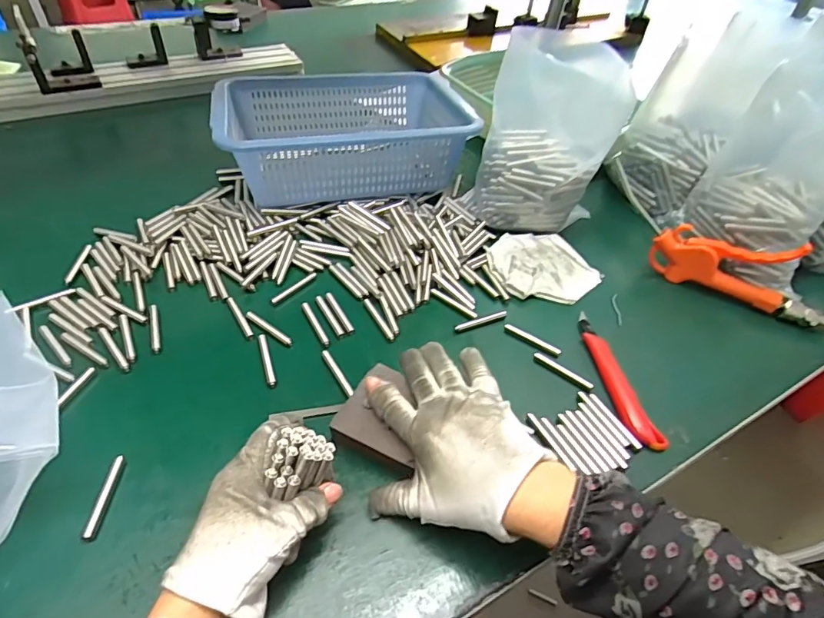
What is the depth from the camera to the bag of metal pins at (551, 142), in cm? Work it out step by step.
Opposite edges: (573, 32), (517, 231)
Real size parallel to the image plane ≈ 23.3 cm
Apparent size = √((573 − 517)² + (231 − 32)²) = 207 px
Focal length ≈ 480 px
Depth = focal length × real size ÷ apparent size = 480 × 23.3 ÷ 207 = 54.0 cm
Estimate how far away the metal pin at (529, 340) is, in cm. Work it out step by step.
Opposite edges: (504, 325), (560, 355)
Real size parallel to the image plane ≈ 6.1 cm
Apparent size = √((560 − 504)² + (355 − 325)²) = 64 px
Depth = focal length × real size ÷ apparent size = 480 × 6.1 ÷ 64 = 45.8 cm
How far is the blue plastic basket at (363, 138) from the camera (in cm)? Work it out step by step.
Opposite edges: (210, 135), (481, 126)
Real size parallel to the image plane ≈ 35.2 cm
Apparent size = √((481 − 210)² + (135 − 126)²) = 271 px
Depth = focal length × real size ÷ apparent size = 480 × 35.2 ÷ 271 = 62.3 cm
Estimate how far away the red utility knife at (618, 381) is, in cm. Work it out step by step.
Opposite edges: (579, 318), (661, 451)
Real size parallel to the image plane ≈ 14.4 cm
Apparent size = √((661 − 579)² + (451 − 318)²) = 156 px
Depth = focal length × real size ÷ apparent size = 480 × 14.4 ÷ 156 = 44.3 cm
